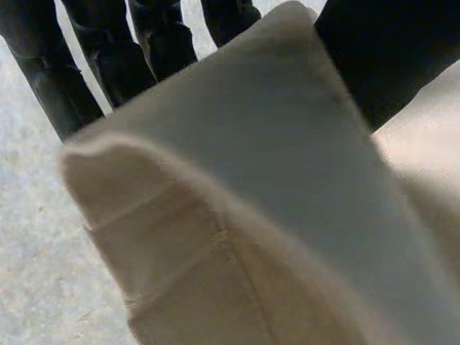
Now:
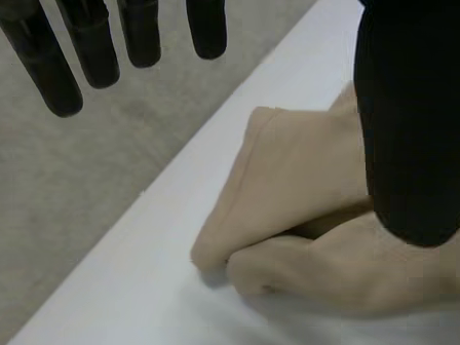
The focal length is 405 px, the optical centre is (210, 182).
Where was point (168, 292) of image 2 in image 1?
out of view
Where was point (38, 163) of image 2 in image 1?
[89, 305]
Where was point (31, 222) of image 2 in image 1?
out of view
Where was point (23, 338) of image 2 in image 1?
out of view
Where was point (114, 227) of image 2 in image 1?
out of view
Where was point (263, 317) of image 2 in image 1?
out of view
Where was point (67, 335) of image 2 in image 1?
out of view
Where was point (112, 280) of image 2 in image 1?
out of view
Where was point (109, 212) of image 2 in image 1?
out of view
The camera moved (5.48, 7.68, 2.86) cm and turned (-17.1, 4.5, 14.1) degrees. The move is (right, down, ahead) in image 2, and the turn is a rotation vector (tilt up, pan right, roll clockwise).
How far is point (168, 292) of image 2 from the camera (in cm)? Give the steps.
Match in image 1: out of view, so can't triangulate
Depth ≈ 40.8 cm
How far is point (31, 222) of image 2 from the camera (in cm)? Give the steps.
Match in image 1: out of view, so can't triangulate
Depth ≈ 60.9 cm
